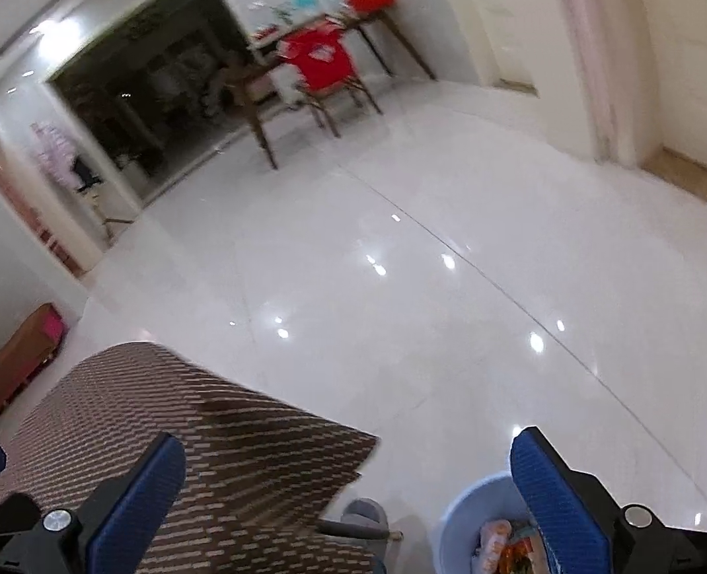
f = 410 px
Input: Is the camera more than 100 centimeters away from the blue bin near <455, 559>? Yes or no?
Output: no
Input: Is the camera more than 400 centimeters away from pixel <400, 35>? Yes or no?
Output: no
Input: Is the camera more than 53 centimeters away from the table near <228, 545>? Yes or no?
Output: no
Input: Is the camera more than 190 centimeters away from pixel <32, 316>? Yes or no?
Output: yes
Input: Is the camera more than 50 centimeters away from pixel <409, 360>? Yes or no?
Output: yes
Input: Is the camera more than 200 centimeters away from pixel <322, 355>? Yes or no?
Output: no
